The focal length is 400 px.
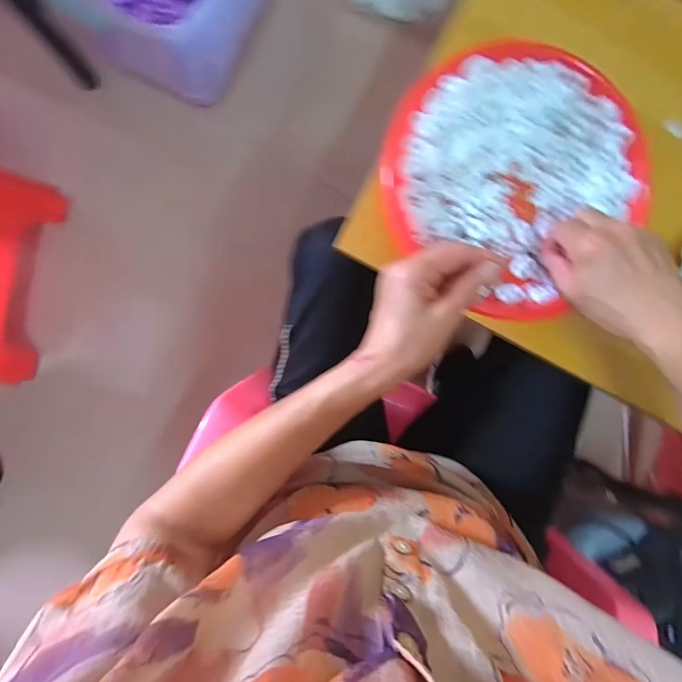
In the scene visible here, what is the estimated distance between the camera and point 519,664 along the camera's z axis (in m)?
0.22

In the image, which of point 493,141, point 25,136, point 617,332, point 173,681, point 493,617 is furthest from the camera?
point 25,136

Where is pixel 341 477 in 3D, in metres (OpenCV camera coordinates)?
(0.000, 0.130, 0.380)

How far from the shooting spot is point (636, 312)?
286 mm

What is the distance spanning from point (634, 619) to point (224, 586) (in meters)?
0.43

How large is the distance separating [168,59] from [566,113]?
2.473 feet

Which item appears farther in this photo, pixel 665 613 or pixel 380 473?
pixel 665 613

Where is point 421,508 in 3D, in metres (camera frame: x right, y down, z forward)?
(0.067, 0.141, 0.334)

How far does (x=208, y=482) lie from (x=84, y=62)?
84.8 cm

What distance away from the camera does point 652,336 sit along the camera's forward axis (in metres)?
0.28

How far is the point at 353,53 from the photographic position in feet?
2.80

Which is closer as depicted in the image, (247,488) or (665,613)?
(247,488)

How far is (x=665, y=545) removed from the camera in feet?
1.90

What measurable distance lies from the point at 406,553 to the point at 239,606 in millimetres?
118

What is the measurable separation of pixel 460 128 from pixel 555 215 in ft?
0.40

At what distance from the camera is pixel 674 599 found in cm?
55.8

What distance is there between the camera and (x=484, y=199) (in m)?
0.37

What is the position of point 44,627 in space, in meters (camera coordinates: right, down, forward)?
(-0.173, 0.167, 0.231)

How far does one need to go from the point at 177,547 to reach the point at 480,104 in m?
0.44

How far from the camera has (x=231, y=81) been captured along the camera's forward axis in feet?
2.82

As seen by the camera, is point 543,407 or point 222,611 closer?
point 222,611

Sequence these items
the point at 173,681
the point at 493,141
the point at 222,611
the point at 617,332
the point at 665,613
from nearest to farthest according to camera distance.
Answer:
the point at 173,681 → the point at 222,611 → the point at 617,332 → the point at 493,141 → the point at 665,613

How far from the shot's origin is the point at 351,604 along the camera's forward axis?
238 mm
